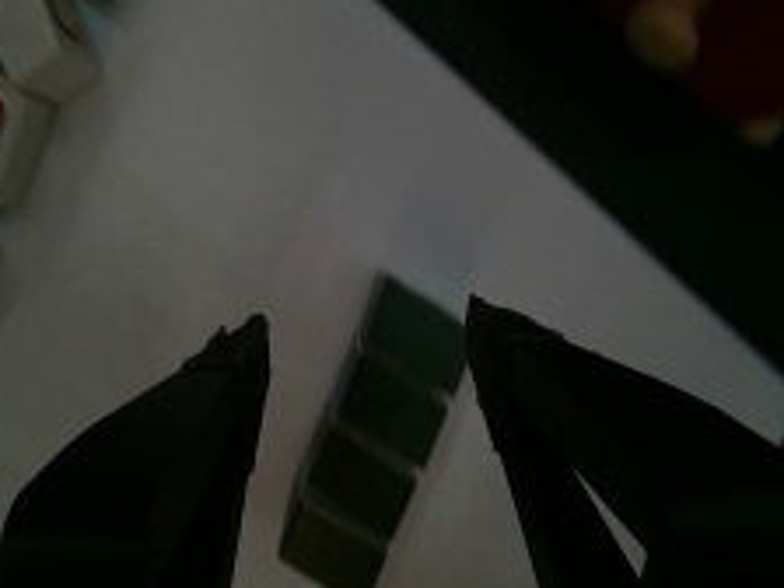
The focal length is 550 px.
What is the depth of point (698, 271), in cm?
24.6
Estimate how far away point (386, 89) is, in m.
0.241
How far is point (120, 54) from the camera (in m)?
0.244
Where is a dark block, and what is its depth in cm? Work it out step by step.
Pixel: (348, 561)
Edge pixels: (289, 524), (375, 577)
Size in the image = sqrt((375 - 289)^2 + (577 - 524)^2) = 101 px
True size ≈ 3.7 cm
Distance = focal length * true size / size in the image = 550 * 3.7 / 101 = 20.1 cm
